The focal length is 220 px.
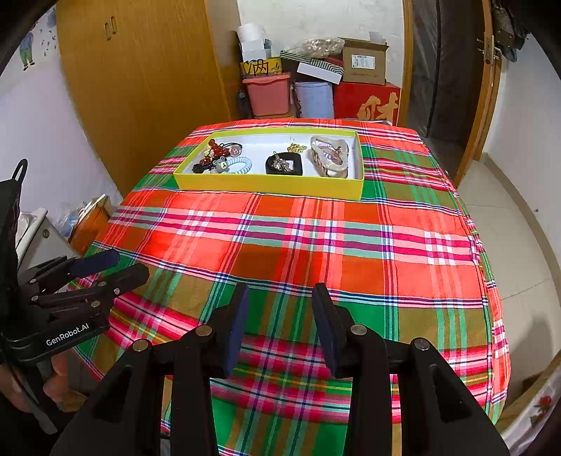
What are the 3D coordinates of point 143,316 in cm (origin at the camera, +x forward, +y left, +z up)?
(18.9, 14.6, -8.7)

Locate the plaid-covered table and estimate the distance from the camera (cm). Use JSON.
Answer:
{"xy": [315, 245], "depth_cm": 22.5}

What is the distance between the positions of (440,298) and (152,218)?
38.7 centimetres

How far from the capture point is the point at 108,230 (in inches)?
11.37

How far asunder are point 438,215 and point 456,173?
1.106 metres

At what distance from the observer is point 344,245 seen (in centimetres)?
22.1

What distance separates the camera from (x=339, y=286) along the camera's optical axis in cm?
19.3

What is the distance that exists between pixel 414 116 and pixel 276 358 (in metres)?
1.921

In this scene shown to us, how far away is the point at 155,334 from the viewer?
17.5 centimetres

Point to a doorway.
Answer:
(448, 70)

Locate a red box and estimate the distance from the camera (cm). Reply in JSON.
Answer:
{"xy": [368, 101], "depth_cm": 94.3}

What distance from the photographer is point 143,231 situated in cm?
27.4

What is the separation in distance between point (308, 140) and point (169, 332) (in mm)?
360

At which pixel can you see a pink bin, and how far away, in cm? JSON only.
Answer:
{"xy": [268, 93], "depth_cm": 84.6}

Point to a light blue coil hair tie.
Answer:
(242, 165)

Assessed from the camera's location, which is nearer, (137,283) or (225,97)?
(137,283)

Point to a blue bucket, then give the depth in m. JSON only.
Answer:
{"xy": [313, 98], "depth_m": 0.896}

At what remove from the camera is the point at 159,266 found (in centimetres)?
23.1

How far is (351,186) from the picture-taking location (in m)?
0.248

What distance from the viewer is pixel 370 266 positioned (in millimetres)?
202

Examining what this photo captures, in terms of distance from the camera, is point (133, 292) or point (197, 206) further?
point (197, 206)

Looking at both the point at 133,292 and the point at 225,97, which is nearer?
the point at 133,292

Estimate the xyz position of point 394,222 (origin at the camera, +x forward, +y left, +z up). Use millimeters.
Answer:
(231, -138, 16)
